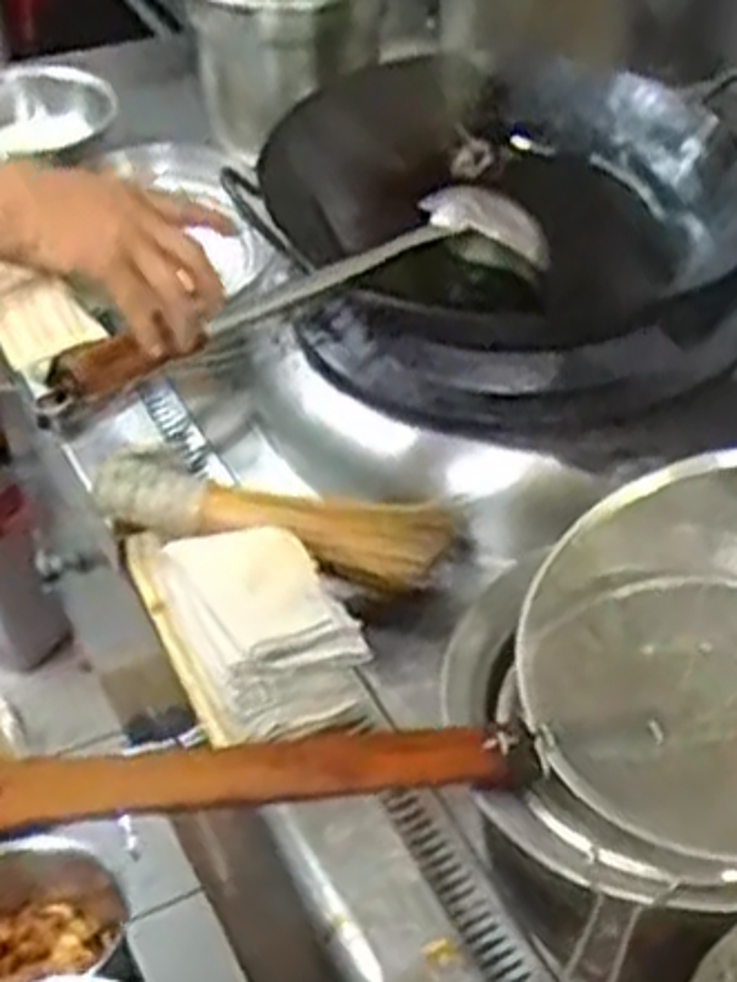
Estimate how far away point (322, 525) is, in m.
1.017
